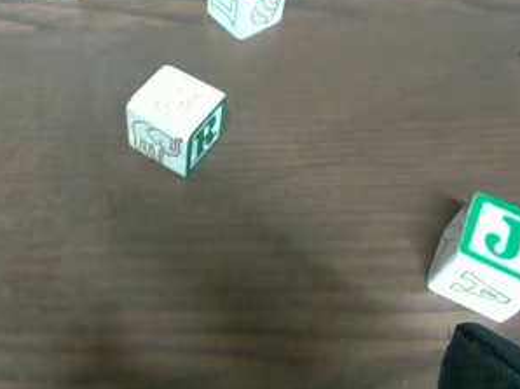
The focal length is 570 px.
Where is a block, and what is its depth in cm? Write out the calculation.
Pixel: (178, 107)
Endpoints: (153, 157), (196, 80)
Size in the image = √((196 - 153)² + (157 - 80)²) = 88 px
Actual size ≈ 3.7 cm
Distance = focal length · actual size / size in the image = 570 · 3.7 / 88 = 24.0 cm
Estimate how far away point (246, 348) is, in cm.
20.2
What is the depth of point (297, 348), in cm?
20.3
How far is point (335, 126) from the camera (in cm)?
26.4
